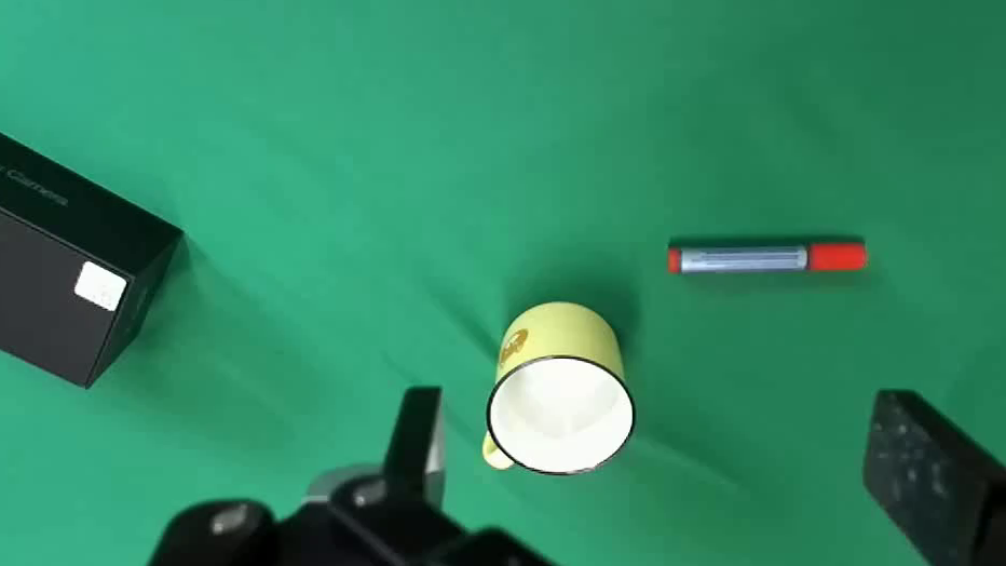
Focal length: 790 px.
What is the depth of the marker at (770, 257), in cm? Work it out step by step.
Actual size: about 13.0 cm
Edge pixels: (668, 259), (866, 256)
Size in the image = sqrt((866 - 668)^2 + (259 - 256)^2) = 198 px
Distance from the camera = focal length * actual size / size in the image = 790 * 13.0 / 198 = 51.9 cm
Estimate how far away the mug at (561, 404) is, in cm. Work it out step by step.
Actual size: about 11.7 cm
Edge pixels: (554, 473), (573, 303)
Size in the image = sqrt((573 - 554)^2 + (473 - 303)^2) = 171 px
Distance from the camera = focal length * actual size / size in the image = 790 * 11.7 / 171 = 54.1 cm
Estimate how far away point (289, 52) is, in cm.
48.7
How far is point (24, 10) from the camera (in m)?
0.483
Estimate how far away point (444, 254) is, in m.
0.552
